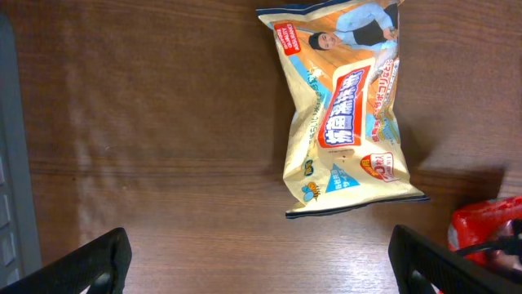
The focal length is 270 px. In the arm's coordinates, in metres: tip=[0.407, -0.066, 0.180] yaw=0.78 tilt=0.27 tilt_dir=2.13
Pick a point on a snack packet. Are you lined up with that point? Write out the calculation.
Snack packet: pixel (336, 35)
Where the gripper would land: (250, 144)
Gap right in the picture ≈ 0.072 m
Gap up in the picture ≈ 0.104 m
Picture right, in the arm's axes = (cos(yaw), sin(yaw)) = (cos(0.78), sin(0.78)) = (0.711, 0.703)
Picture up, in the arm's axes = (-sin(yaw), cos(yaw)) = (-0.703, 0.711)
Move = gap right · picture right + gap up · picture up = 0.072 · (0.711, 0.703) + 0.104 · (-0.703, 0.711) = (-0.022, 0.125) m
Target = tip + move = (0.407, -0.066) + (-0.022, 0.125) = (0.385, 0.059) m
Distance to move = √((-0.022)² + 0.125²) = 0.127 m
Lined up (within 0.02 m)? 0.127 ≥ 0.02, so no
